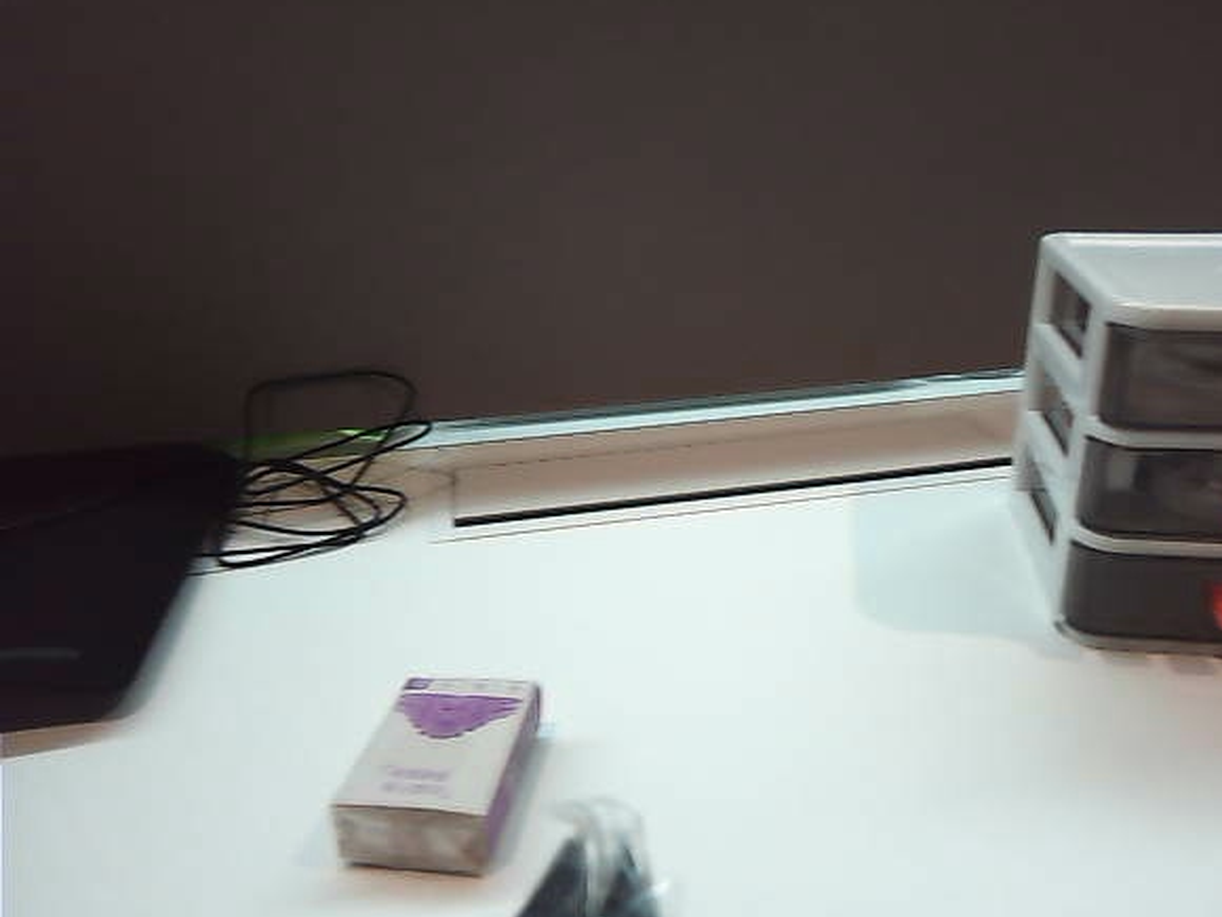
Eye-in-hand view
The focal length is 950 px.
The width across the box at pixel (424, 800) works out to 56 millimeters.
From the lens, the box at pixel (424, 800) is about 323 millimeters away.
